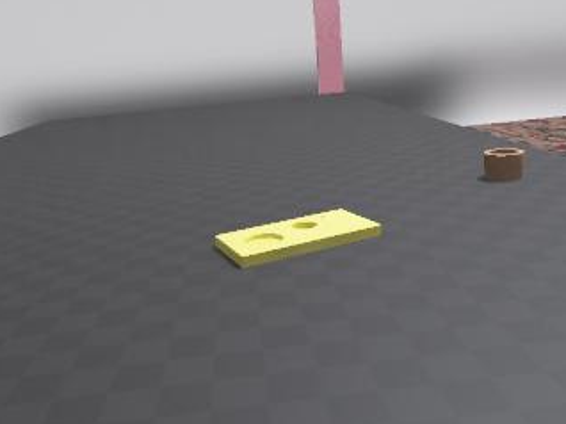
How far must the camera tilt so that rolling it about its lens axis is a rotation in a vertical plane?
about 15 deg
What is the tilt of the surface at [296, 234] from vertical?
about 84 deg
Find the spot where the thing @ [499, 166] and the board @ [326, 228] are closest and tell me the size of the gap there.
about 6.5 in
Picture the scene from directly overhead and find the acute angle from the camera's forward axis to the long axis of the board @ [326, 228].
about 67 deg
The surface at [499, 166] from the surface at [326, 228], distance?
about 8.2 in
